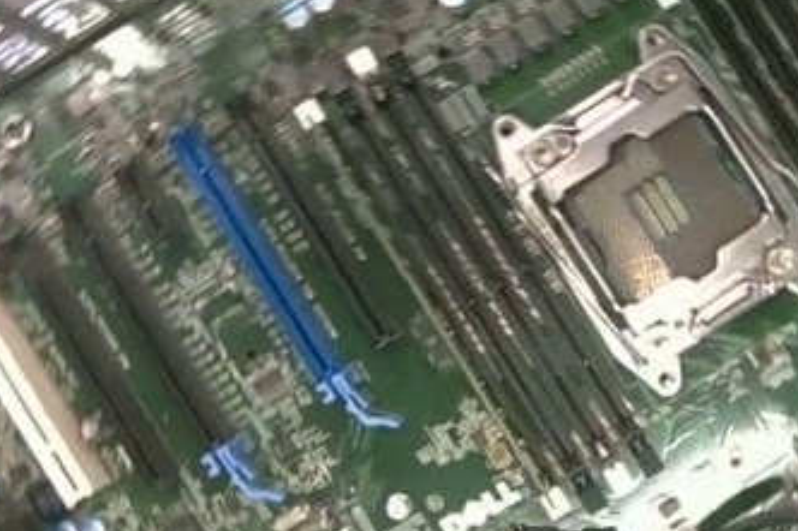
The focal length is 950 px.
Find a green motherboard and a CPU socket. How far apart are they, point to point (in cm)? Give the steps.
Green motherboard: pixel (287, 272), depth: about 29.6 cm
CPU socket: pixel (654, 198), depth: about 30.3 cm
Difference in the image plane: about 11.8 cm
Depth difference = 30.3 - 29.6 = 0.7 cm
Total distance = sqrt(difference in the image plane^2 + depth difference^2) = sqrt(11.8^2 + 0.7^2) = 11.8 cm
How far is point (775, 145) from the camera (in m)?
0.30
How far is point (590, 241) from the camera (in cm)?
30.2
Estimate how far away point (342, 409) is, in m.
0.30
